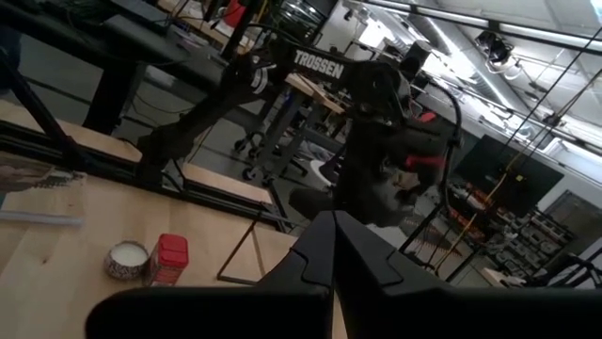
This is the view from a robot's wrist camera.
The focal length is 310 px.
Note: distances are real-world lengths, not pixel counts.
The distance separating the point at [198, 85] and the point at [308, 180] is roughly 2.6 m.
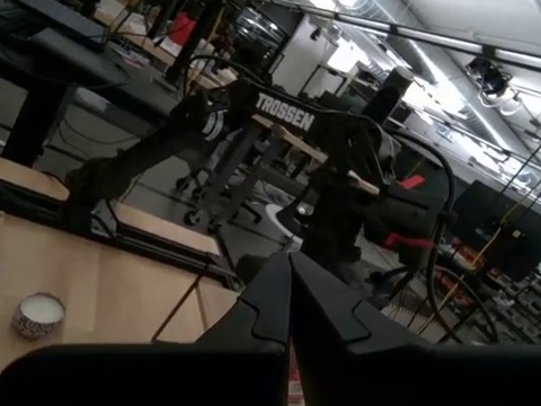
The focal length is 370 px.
The distance separating the point at [111, 210] and the point at [250, 170] is roughly 2.2 m.
